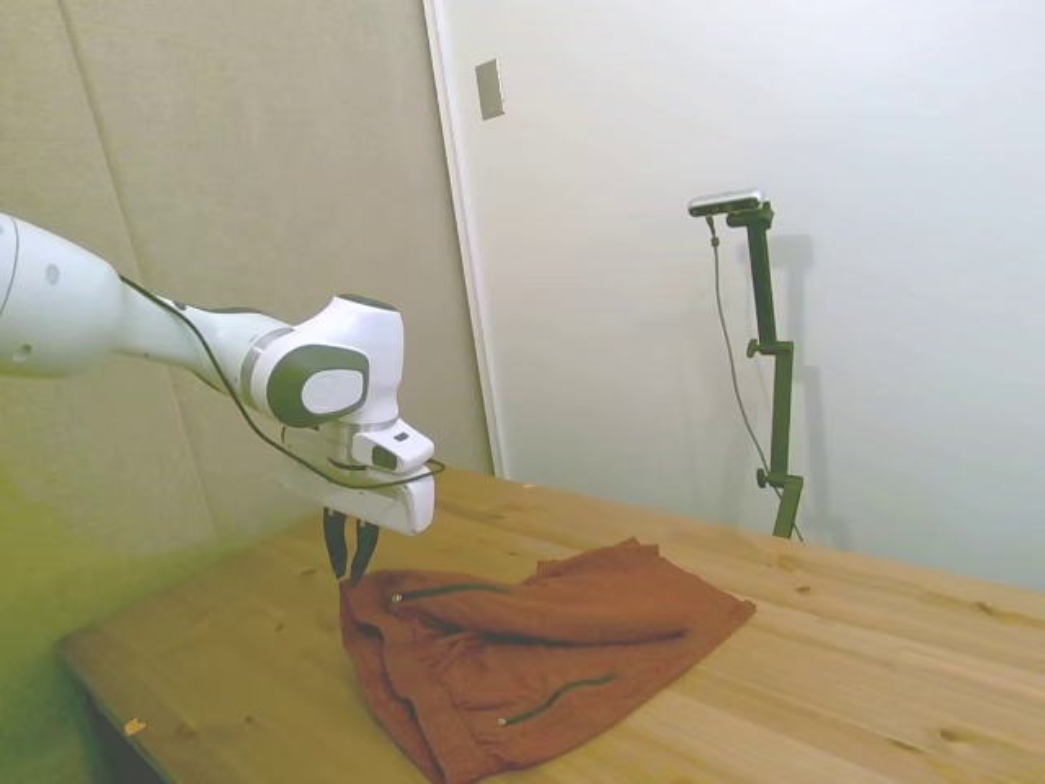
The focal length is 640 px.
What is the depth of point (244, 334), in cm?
64.2
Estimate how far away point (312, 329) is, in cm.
63.3
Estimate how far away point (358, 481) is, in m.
0.73
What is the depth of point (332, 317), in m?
0.65
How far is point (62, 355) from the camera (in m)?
0.45
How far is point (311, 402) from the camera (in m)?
0.61
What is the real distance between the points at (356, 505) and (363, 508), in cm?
0.9
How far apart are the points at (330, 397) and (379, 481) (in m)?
0.14
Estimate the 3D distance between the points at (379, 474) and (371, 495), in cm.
3.9
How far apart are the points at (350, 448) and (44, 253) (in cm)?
33.7
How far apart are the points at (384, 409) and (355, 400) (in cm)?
5.6
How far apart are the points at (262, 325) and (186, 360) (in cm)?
8.0
